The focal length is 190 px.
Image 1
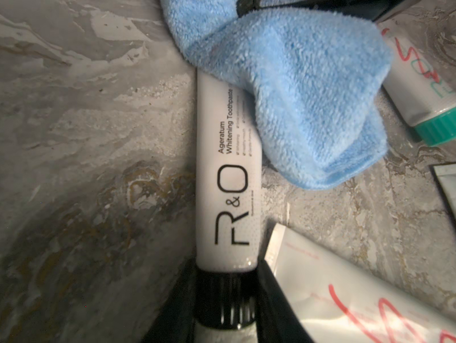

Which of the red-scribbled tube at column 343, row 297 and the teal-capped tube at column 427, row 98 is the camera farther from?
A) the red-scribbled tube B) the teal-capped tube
B) the teal-capped tube
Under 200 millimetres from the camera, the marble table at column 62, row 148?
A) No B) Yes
B) Yes
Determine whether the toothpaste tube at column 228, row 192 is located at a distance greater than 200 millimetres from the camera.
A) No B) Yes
A) No
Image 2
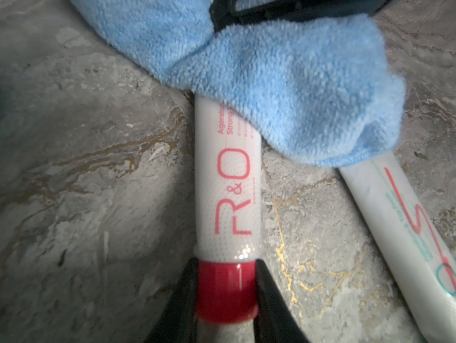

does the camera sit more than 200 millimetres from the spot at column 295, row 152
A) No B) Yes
A) No
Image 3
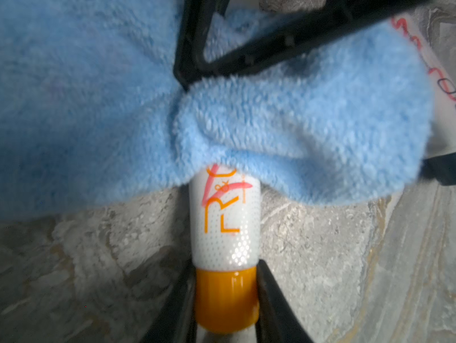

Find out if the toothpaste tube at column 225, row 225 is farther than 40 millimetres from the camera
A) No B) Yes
B) Yes
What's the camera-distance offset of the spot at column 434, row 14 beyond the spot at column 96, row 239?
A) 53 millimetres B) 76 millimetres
B) 76 millimetres
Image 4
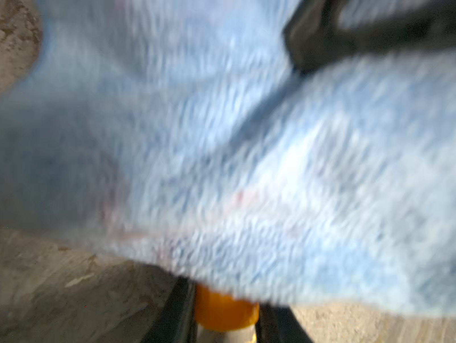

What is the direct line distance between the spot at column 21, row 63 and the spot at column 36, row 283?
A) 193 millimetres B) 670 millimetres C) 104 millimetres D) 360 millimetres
C) 104 millimetres
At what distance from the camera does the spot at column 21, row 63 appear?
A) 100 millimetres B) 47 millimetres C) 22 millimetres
A) 100 millimetres
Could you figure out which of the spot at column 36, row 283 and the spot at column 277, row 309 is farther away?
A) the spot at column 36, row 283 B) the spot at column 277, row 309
A) the spot at column 36, row 283
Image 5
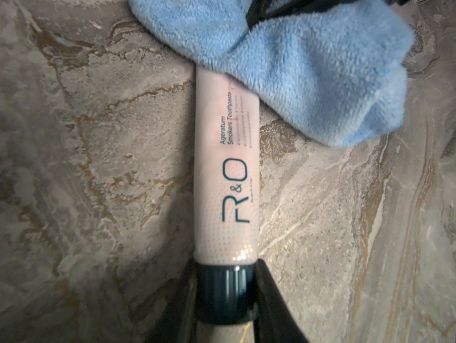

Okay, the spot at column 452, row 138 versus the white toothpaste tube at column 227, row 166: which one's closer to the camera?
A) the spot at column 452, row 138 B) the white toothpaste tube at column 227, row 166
B) the white toothpaste tube at column 227, row 166
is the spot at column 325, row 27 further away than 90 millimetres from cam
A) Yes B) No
A) Yes
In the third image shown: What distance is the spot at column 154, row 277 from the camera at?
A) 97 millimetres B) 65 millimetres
A) 97 millimetres
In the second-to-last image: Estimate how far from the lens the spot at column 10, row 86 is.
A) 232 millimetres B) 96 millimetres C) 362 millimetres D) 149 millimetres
B) 96 millimetres
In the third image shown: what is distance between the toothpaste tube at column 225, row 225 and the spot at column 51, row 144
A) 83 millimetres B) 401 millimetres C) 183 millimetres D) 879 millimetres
A) 83 millimetres
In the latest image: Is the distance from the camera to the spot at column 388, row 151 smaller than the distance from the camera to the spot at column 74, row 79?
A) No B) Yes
A) No
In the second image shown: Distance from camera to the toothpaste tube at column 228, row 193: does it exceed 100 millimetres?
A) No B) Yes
A) No
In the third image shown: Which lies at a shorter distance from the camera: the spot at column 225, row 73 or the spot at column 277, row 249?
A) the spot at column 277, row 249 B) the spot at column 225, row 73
B) the spot at column 225, row 73
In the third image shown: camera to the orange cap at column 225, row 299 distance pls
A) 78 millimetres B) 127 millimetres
A) 78 millimetres
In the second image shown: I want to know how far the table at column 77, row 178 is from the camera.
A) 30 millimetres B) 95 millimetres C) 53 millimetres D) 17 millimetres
B) 95 millimetres
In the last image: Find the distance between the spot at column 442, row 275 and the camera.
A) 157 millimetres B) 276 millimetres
A) 157 millimetres
